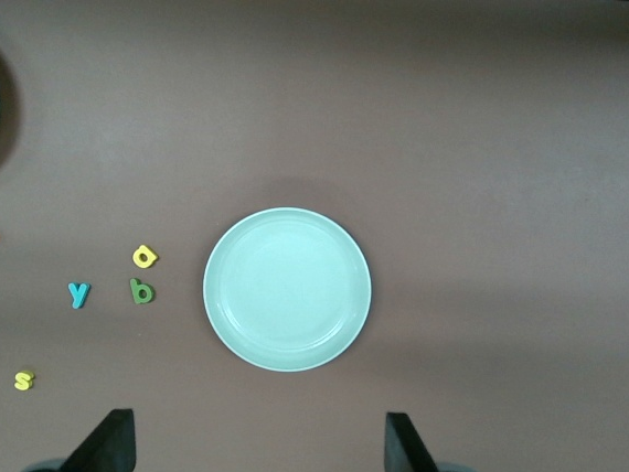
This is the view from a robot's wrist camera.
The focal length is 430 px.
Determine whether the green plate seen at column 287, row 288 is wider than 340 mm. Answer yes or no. No
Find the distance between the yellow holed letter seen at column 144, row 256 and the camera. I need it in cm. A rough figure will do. About 54 cm
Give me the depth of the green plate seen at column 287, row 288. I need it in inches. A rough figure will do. About 21 in
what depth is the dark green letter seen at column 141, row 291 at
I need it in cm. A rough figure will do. About 54 cm
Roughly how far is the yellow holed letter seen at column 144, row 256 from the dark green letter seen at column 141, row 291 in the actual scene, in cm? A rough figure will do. About 5 cm
